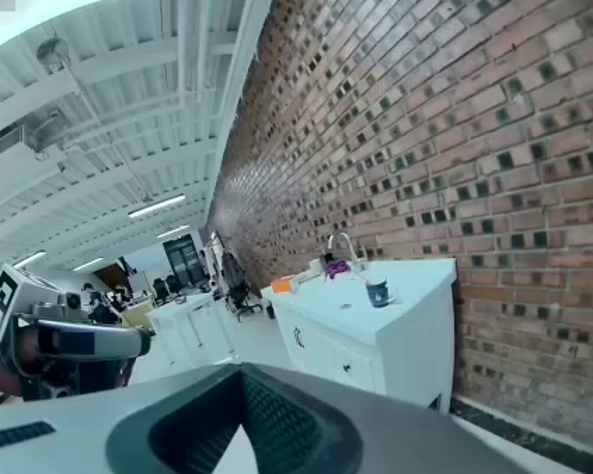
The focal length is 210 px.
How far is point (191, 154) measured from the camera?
307.3 cm

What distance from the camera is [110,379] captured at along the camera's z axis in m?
0.128

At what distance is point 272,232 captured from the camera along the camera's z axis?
227.4cm

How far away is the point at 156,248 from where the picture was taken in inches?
164.66

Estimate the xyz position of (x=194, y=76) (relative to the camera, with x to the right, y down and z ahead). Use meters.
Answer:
(-0.810, -1.478, 1.536)

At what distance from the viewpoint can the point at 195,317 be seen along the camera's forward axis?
2586mm

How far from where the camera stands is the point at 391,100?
799 mm

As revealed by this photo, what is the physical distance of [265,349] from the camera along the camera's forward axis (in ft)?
6.914

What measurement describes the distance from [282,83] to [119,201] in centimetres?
403.5

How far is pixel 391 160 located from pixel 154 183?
162.64 inches

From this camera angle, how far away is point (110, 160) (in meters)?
2.199

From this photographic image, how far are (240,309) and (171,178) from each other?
291.3 cm

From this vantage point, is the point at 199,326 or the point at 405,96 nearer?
the point at 405,96

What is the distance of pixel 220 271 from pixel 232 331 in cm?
95.1

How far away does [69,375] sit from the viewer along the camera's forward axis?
3.96 inches

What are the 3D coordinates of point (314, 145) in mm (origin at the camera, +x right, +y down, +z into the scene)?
(124, -556, 1286)

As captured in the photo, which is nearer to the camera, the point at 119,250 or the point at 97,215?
the point at 97,215

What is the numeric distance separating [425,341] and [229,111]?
2484mm

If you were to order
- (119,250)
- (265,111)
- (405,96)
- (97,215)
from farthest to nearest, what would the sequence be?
(119,250) > (97,215) > (265,111) > (405,96)

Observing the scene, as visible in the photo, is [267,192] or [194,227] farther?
[194,227]

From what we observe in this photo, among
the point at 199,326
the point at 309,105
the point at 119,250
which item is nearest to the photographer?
the point at 309,105

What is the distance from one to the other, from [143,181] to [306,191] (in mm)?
3388

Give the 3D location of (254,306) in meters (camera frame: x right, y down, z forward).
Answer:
(-0.643, 1.108, 3.206)
